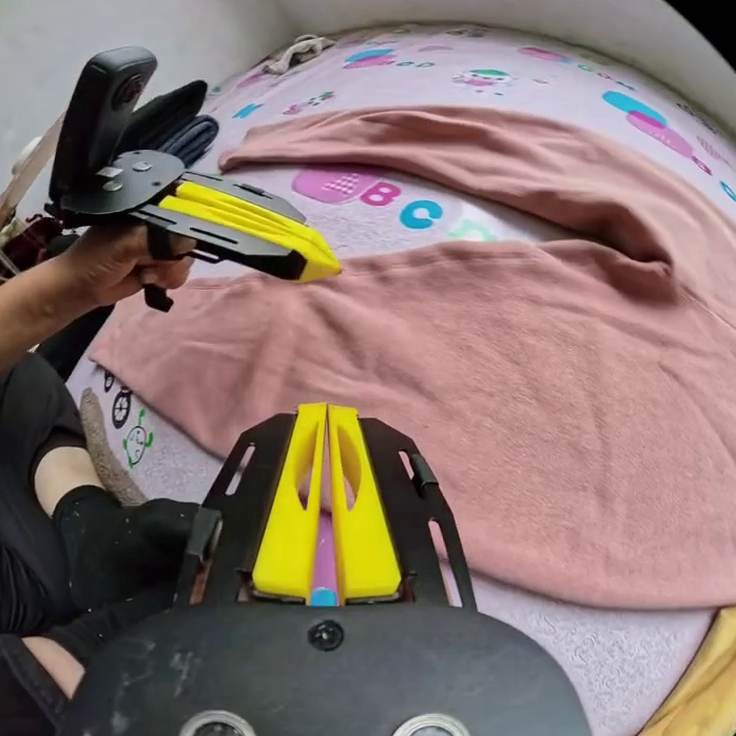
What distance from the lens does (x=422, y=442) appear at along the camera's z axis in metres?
0.401

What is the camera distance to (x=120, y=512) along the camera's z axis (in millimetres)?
363

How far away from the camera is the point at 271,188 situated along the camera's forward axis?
2.514 ft

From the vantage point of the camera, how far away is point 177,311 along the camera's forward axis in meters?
0.649

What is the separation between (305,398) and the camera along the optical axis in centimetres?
46.0
